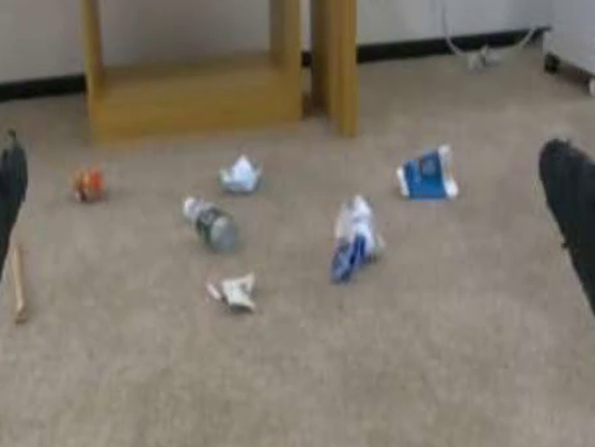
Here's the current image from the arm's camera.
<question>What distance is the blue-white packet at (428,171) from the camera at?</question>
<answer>approximately 1346 mm</answer>
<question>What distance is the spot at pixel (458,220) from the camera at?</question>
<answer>approximately 1280 mm</answer>
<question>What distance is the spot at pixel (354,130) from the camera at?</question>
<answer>approximately 1652 mm</answer>
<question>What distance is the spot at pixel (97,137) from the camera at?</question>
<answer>approximately 1656 mm</answer>
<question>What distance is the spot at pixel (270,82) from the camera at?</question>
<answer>approximately 1742 mm</answer>
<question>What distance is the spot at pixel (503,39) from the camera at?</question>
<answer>approximately 2370 mm</answer>
